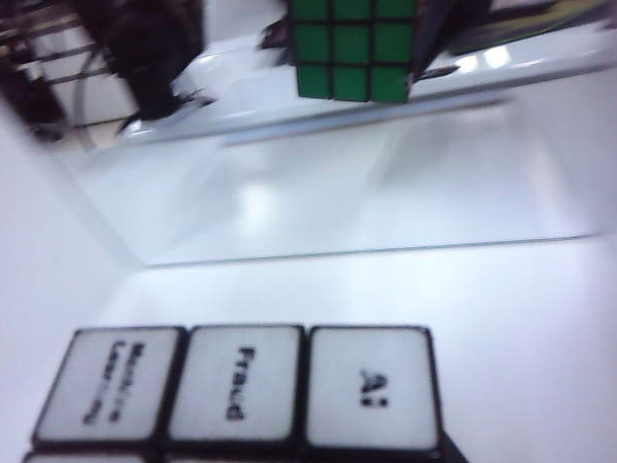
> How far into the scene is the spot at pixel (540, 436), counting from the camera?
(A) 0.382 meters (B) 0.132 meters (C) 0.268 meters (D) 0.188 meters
(B)
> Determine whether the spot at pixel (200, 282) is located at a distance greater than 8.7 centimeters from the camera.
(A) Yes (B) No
(A)
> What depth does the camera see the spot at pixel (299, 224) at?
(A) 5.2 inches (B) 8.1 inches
(B)
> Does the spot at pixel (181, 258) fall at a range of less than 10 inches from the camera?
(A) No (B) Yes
(B)
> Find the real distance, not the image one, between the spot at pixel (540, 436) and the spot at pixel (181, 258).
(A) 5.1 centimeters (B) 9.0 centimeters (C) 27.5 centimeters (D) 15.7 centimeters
(D)
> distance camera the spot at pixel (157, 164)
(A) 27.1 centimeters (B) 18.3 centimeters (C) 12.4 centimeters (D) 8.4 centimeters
(A)
